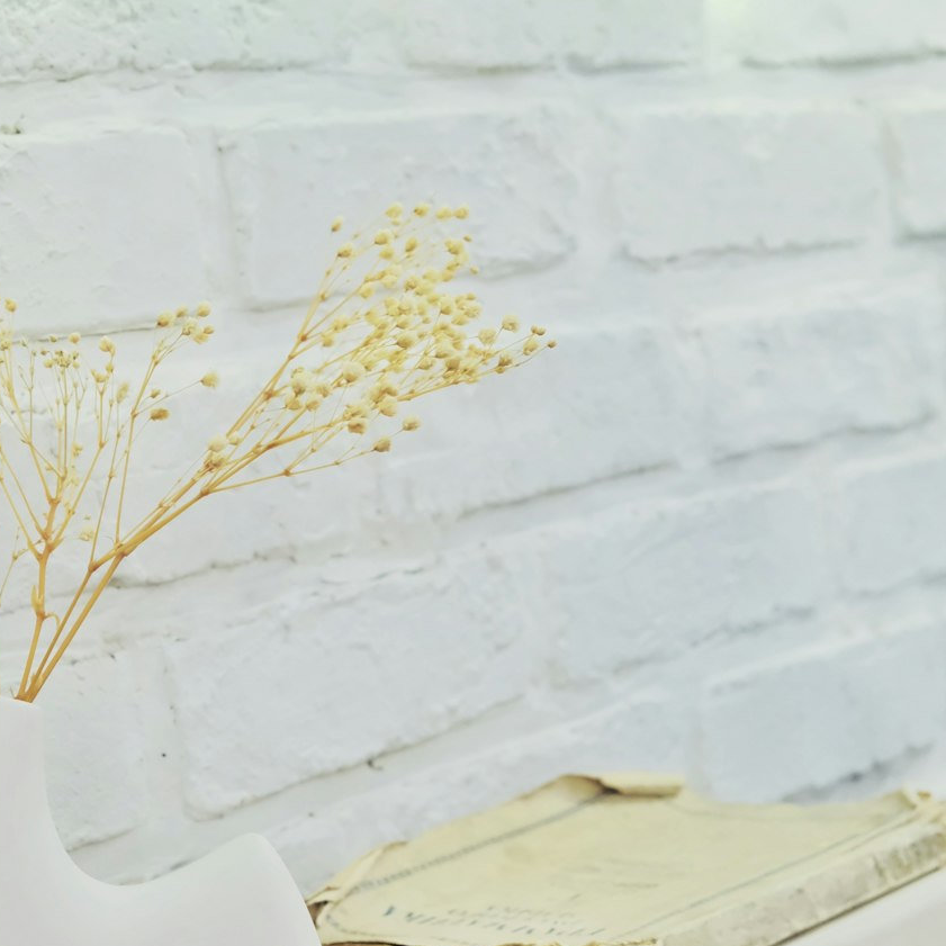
Prompt: what depth is the dried flower cluster at
Report lengths in cm. Return JSON.
Response: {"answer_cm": 83.8}

